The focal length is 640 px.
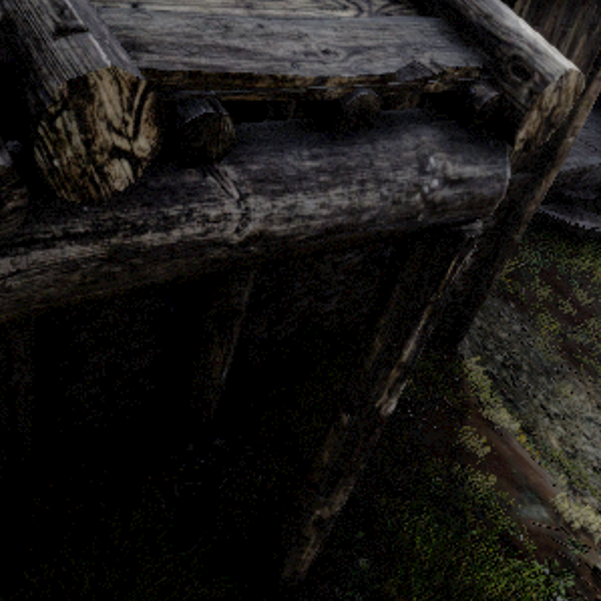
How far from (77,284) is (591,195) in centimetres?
1833

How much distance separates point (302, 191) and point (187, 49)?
27.2 inches

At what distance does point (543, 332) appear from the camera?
563 inches

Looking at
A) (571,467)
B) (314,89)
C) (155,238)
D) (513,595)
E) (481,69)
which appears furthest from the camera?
(571,467)

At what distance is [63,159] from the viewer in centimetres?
187

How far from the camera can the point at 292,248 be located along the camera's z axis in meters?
2.73

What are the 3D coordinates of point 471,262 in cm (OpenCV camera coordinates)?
(226, -50, 918)

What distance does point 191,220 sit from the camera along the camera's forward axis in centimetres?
230

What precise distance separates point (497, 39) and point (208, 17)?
1477mm

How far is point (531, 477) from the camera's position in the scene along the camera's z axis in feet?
27.6

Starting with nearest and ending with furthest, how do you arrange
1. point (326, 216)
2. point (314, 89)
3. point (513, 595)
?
point (314, 89) < point (326, 216) < point (513, 595)

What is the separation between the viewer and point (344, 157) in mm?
2780

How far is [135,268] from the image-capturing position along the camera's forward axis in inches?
88.0

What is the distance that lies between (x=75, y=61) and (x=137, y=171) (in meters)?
0.41

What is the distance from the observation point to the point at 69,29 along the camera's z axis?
182 centimetres

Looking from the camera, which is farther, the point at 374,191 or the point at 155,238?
the point at 374,191

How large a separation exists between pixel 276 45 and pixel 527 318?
1302 cm

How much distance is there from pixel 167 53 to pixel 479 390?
28.8ft

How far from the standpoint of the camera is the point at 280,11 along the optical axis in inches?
112

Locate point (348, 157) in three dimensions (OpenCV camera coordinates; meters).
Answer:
(0.18, -0.59, 2.79)

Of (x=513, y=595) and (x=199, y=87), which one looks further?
(x=513, y=595)

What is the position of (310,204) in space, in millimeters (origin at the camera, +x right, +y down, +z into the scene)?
(21, -384, 2652)
